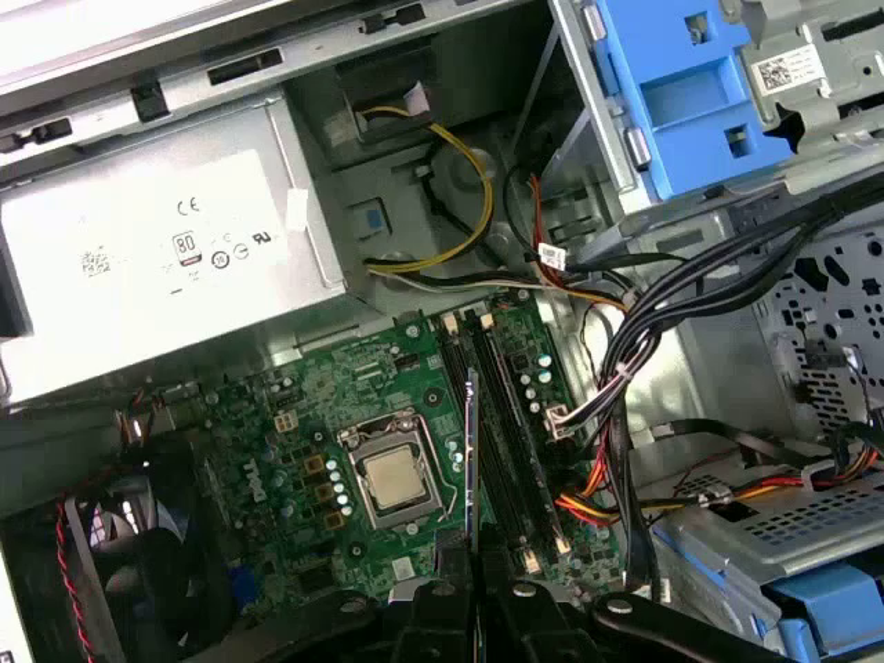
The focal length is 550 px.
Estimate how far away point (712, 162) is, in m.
0.188
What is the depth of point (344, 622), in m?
0.100
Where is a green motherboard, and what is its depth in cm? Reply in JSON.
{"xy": [329, 466], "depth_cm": 33.7}
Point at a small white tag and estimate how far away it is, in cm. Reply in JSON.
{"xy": [796, 68], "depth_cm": 19.2}
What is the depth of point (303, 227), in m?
0.202
